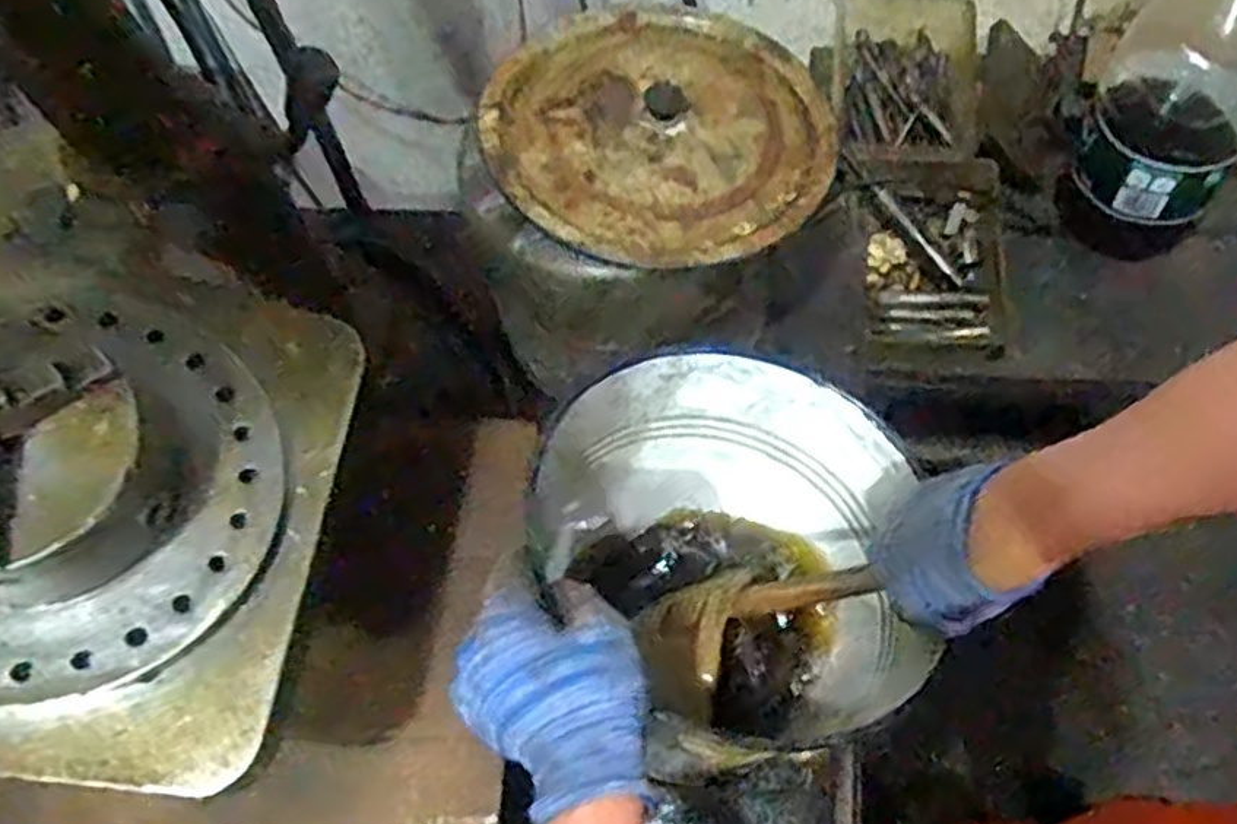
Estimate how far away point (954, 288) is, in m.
1.042
